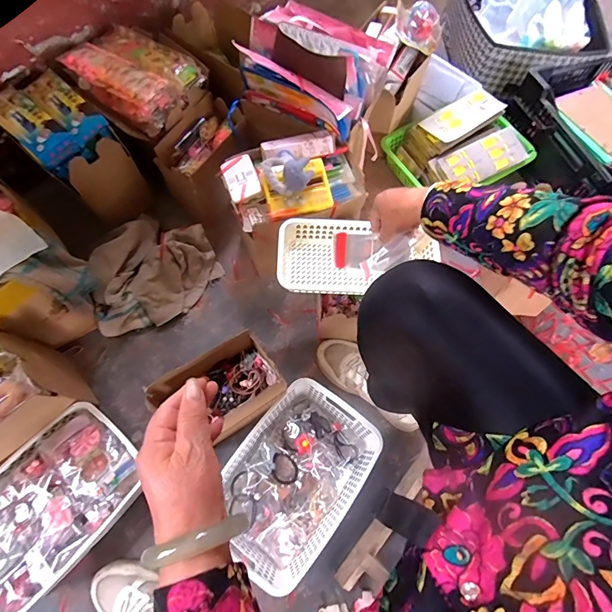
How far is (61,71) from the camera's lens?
80.1 cm

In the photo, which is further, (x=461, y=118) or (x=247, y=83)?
(x=461, y=118)

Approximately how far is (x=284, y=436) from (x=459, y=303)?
46.6cm

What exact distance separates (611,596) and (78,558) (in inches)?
28.24

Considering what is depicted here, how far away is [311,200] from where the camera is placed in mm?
666

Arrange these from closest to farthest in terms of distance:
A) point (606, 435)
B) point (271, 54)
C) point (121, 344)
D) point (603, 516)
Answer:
point (603, 516), point (606, 435), point (271, 54), point (121, 344)

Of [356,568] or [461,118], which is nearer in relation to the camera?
[356,568]

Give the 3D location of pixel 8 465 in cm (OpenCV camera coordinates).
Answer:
(-49.9, 26.7, 64.9)

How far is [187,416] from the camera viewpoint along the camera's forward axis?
0.29 metres

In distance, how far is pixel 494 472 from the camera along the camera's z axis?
0.26 meters

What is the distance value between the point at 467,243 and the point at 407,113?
0.88 meters

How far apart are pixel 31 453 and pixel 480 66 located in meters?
1.31

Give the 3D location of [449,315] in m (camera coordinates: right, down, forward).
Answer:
(0.141, 0.009, 0.380)

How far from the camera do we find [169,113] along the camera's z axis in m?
0.78

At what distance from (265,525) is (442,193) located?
59.6cm

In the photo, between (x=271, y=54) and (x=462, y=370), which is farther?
(x=271, y=54)

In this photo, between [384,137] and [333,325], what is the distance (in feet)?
1.64

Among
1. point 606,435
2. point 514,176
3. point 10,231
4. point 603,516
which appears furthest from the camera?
point 514,176

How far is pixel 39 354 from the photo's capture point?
2.128ft

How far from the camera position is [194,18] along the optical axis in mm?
930

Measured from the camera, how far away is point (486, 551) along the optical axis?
0.23 metres

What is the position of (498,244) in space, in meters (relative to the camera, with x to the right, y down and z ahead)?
(0.198, -0.063, 0.399)

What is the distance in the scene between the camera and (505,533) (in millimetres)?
224
